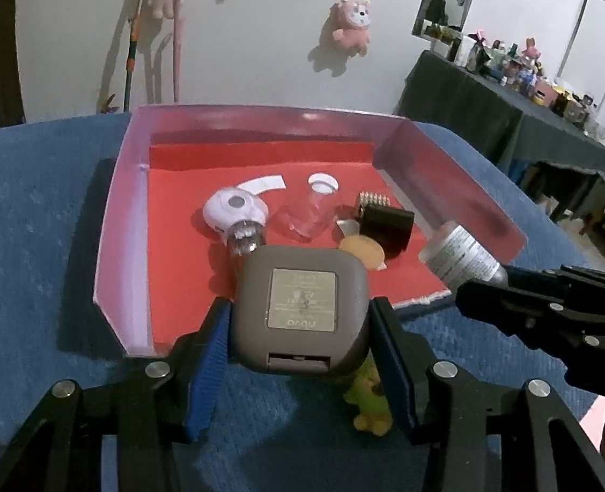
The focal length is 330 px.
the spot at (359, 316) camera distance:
110mm
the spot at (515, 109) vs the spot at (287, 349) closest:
the spot at (287, 349)
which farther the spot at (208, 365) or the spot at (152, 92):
the spot at (152, 92)
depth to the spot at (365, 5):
1070mm
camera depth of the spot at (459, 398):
66mm
